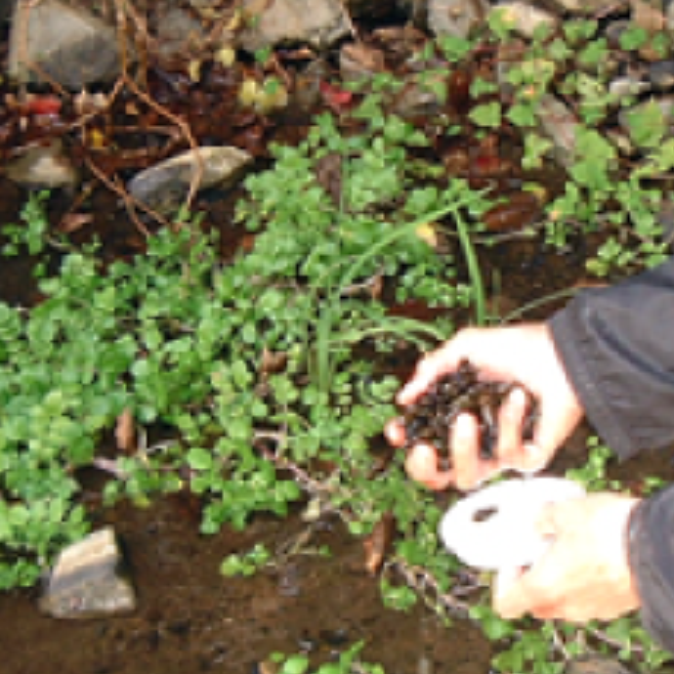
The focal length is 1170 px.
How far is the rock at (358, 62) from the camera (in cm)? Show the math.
Edge pixels: (337, 61), (384, 61)
Actual span ≈ 18.8 cm
Apparent span = 384 - 337 = 47 px
Distance = focal length * actual span / apparent span = 1170 * 18.8 / 47 = 468.0 cm
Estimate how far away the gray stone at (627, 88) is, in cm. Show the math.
Edge pixels: (608, 91), (650, 84)
Actual span ≈ 16.5 cm
Apparent span = sqrt((650 - 608)^2 + (91 - 84)^2) = 43 px
Distance = focal length * actual span / apparent span = 1170 * 16.5 / 43 = 449.0 cm
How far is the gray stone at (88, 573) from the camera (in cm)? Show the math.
Edge pixels: (39, 598), (136, 598)
Actual span ≈ 24.8 cm
Apparent span = 136 - 39 = 97 px
Distance = focal length * actual span / apparent span = 1170 * 24.8 / 97 = 299.1 cm
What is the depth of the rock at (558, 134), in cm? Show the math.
Edge pixels: (543, 97), (573, 162)
Actual span ≈ 26.5 cm
Apparent span = sqrt((573 - 543)^2 + (162 - 97)^2) = 72 px
Distance = focal length * actual span / apparent span = 1170 * 26.5 / 72 = 430.6 cm
